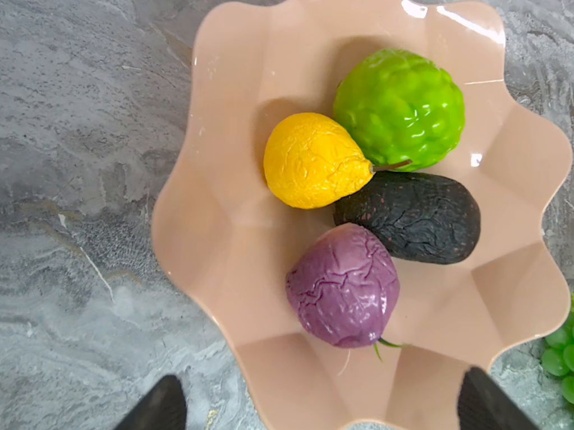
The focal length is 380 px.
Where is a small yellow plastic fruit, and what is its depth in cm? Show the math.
Pixel: (318, 167)
Edges: (280, 121), (337, 199)
Size in the image = √((337 − 280)² + (199 − 121)²) = 97 px
Real size ≈ 5.0 cm
Depth = focal length × real size ÷ size in the image = 380 × 5.0 ÷ 97 = 19.6 cm
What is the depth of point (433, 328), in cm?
23.9
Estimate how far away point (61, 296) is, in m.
0.198
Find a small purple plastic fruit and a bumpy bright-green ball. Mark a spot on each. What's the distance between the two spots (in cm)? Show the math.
Small purple plastic fruit: pixel (341, 280), depth ≈ 17.9 cm
Bumpy bright-green ball: pixel (397, 104), depth ≈ 19.6 cm
Offset in the image plane ≈ 8.6 cm
Depth offset = 19.6 − 17.9 = 1.7 cm
Straight-line distance = √(offset in the image plane² + depth offset²) = √(8.6² + 1.7²) = 8.8 cm
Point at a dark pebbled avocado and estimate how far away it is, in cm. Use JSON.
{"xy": [419, 212], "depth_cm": 21.6}
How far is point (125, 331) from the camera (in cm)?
20.6
